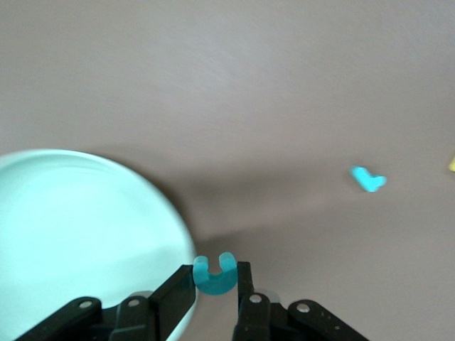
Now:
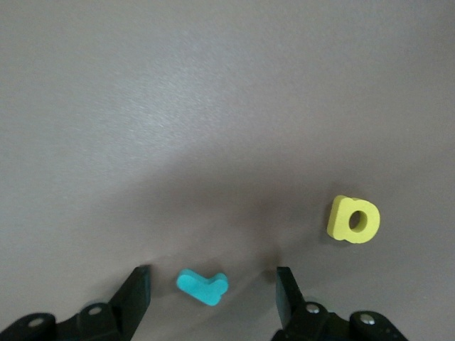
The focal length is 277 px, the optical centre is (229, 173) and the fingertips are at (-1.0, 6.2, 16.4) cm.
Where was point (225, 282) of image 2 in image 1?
[383, 178]
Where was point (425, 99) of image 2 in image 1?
out of view
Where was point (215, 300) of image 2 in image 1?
[373, 189]
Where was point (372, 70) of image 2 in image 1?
out of view
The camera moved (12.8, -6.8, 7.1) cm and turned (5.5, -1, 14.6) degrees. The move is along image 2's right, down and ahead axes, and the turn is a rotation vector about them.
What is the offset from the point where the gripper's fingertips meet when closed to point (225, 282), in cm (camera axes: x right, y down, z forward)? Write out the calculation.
Match in image 1: (383, 178)
Lens distortion: small
With the camera's turn undone = (383, 178) rotated by (-5.5, 1, -14.6) degrees = (389, 165)
Disparity in x = 389 - 225 = 164 px
Pixels from centre = 389 - 229 = 160 px
Depth = (focal length × move right - pixels from centre × move ahead) / disparity = (277 × 12.8 - 160 × 7.1) / 164 = (3545.6 - 1136) / 164 = 2409.6 / 164 = 14.7 cm
Right of the camera = (x - centre x) × depth / focal length = (225 - 229) × 14.7 / 277 = -0.2 cm
Down from the camera = (y - centre y) × depth / focal length = (282 - 173) × 14.7 / 277 = 5.8 cm
Offset = (right, down, depth) - fingertips = (-0.2, 5.8, 14.7) - (-1.0, 6.2, 16.4) = (0.8, -0.4, -1.7) cm
Between the fingers? yes
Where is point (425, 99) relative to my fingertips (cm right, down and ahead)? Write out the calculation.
Match in image 1: out of view, so can't triangulate
Depth by eye ≈ 15.1 cm
Right of the camera = (x - centre x) × depth / focal length = (425 - 229) × 15.1 / 277 = 10.7 cm
Down from the camera = (y - centre y) × depth / focal length = (99 - 173) × 15.1 / 277 = -4.0 cm
Offset = (right, down, depth) - fingertips = (10.7, -4.0, 15.1) - (-1.0, 6.2, 16.4) = (11.7, -10.2, -1.3) cm
Between the fingers? no
